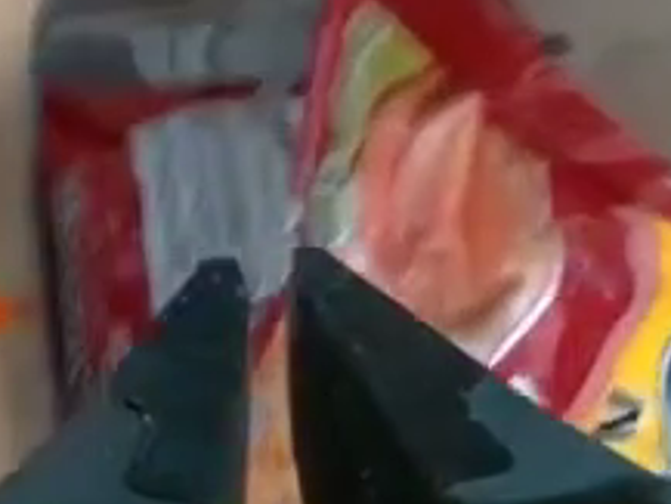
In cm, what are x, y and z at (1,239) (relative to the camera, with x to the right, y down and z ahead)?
(-6.5, -0.2, 18.8)

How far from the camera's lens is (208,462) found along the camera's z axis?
0.063m

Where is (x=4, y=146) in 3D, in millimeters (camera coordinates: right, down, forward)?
(-64, -20, 186)

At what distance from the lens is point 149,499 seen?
2.30 inches

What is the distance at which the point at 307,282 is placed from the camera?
0.097 m

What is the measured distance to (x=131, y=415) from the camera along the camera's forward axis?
6.8 cm

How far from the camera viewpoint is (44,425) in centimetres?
19.5

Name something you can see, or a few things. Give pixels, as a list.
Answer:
- red packet [477, 230]

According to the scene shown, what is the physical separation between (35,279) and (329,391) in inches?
4.67

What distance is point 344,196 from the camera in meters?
0.133

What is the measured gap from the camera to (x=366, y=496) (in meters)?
0.080

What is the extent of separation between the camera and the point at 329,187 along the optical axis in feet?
0.434
